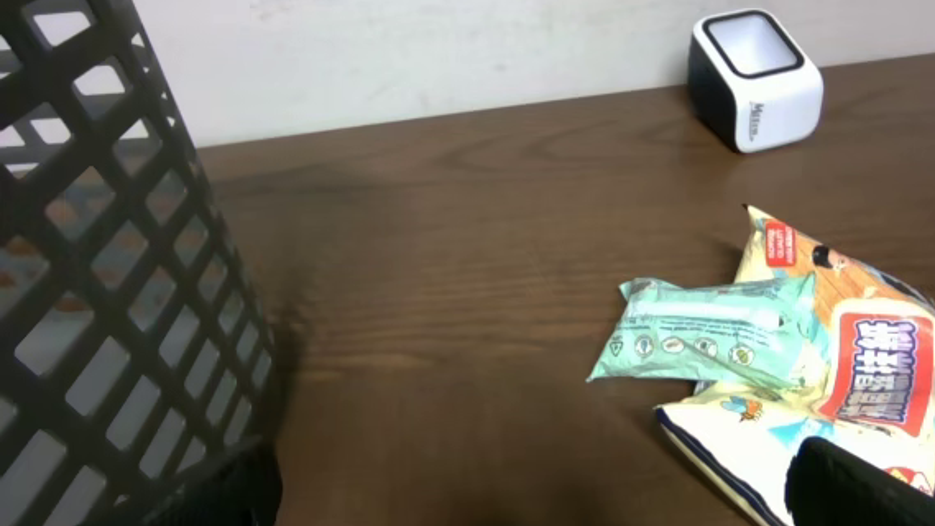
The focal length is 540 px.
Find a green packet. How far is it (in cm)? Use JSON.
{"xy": [728, 332], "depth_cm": 28.3}
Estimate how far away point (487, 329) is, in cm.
36.6
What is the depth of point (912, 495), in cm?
6.9
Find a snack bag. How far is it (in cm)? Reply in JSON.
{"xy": [881, 406], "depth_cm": 25.4}
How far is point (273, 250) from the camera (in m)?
0.449
